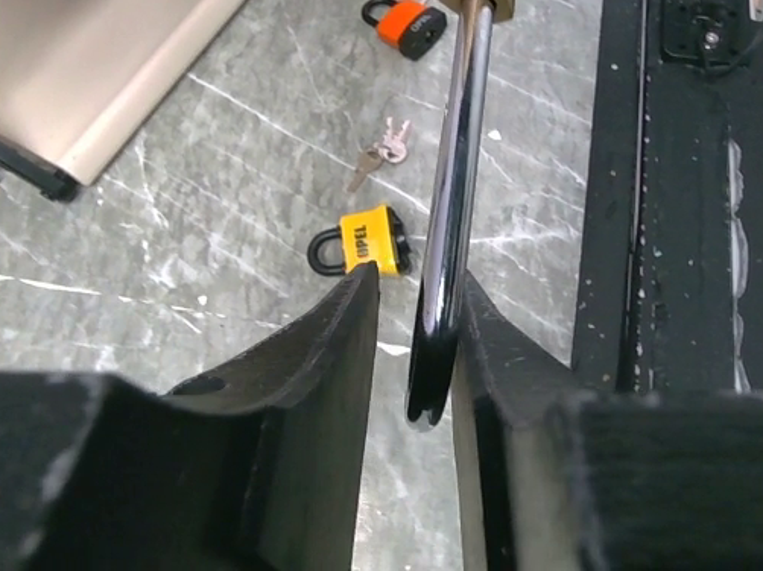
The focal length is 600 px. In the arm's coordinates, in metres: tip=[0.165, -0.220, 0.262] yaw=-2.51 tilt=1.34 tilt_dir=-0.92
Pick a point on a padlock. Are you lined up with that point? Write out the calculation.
Padlock: pixel (411, 25)
Going straight down, the gripper lands at: (454, 413)
Gap right in the image ≈ -0.033 m
Gap up in the image ≈ 0.293 m
Image right, in the arm's axes = (cos(yaw), sin(yaw)) = (cos(-2.51), sin(-2.51)) = (-0.807, -0.590)
Image up, in the arm's axes = (-sin(yaw), cos(yaw)) = (0.590, -0.807)
Move = gap right × image right + gap up × image up = -0.033 × (-0.807, -0.590) + 0.293 × (0.590, -0.807) = (0.200, -0.217) m
New position = tip + move = (0.165, -0.220) + (0.200, -0.217) = (0.365, -0.437) m
Length of the move = √(0.200² + (-0.217)²) = 0.295 m
Lined up (within 0.02 m)? 0.295 ≥ 0.02, so no
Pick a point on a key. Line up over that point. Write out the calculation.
Key: pixel (370, 160)
Going straight down, the gripper lands at: (454, 413)
Gap right in the image ≈ -0.064 m
Gap up in the image ≈ 0.183 m
Image right, in the arm's axes = (cos(yaw), sin(yaw)) = (cos(-2.51), sin(-2.51)) = (-0.807, -0.590)
Image up, in the arm's axes = (-sin(yaw), cos(yaw)) = (0.590, -0.807)
Move = gap right × image right + gap up × image up = -0.064 × (-0.807, -0.590) + 0.183 × (0.590, -0.807) = (0.160, -0.110) m
New position = tip + move = (0.165, -0.220) + (0.160, -0.110) = (0.325, -0.330) m
Length of the move = √(0.160² + (-0.110)²) = 0.194 m
Lined up to begin with (within 0.02 m)? 0.194 ≥ 0.02, so no
